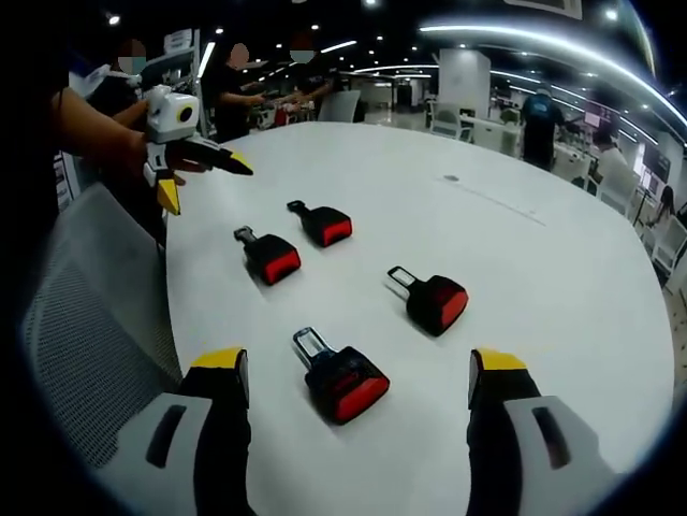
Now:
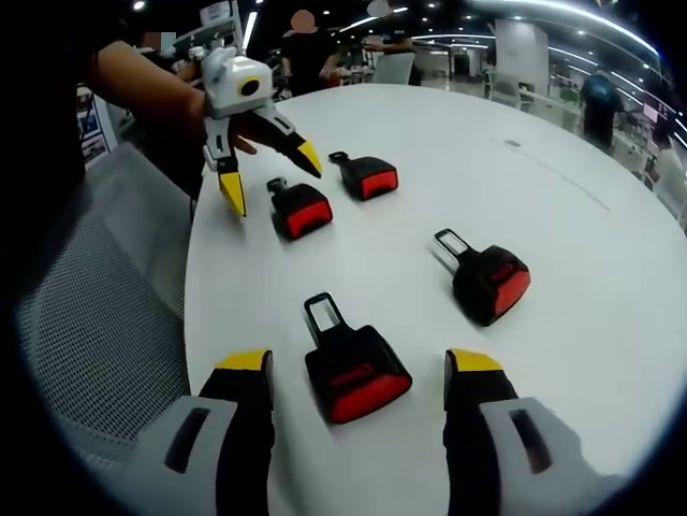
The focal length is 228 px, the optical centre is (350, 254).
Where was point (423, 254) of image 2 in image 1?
[379, 288]
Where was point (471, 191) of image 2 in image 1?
[415, 230]
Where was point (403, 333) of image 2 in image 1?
[373, 351]
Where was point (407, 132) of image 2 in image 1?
[355, 177]
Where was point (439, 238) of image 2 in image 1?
[391, 274]
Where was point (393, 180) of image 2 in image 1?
[348, 227]
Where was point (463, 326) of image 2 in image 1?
[419, 339]
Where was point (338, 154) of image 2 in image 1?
[296, 203]
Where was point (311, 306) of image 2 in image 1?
[299, 339]
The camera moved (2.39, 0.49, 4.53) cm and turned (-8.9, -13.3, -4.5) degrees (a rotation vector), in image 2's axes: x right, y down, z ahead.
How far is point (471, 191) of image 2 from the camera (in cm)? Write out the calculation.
Match in image 1: (415, 230)
Lens distortion: too large to triangulate
Depth ~ 26.1 cm
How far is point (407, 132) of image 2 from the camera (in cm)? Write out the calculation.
Match in image 1: (355, 177)
Lens distortion: too large to triangulate
Depth ~ 44.1 cm
